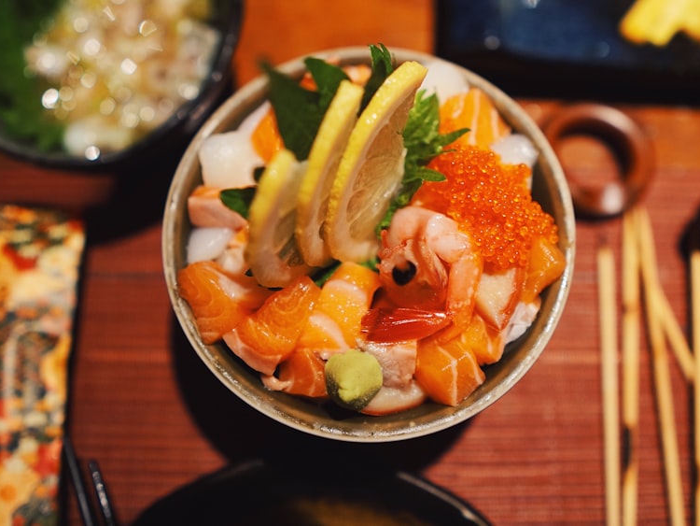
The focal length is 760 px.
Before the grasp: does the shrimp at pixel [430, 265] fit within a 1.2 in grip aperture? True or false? false
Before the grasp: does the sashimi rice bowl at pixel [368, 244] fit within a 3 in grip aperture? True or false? false
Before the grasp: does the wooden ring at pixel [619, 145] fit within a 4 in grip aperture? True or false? true
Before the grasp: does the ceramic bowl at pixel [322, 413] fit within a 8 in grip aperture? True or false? true
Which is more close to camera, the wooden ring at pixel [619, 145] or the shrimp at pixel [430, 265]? shrimp
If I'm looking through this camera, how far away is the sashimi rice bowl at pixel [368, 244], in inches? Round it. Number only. 11
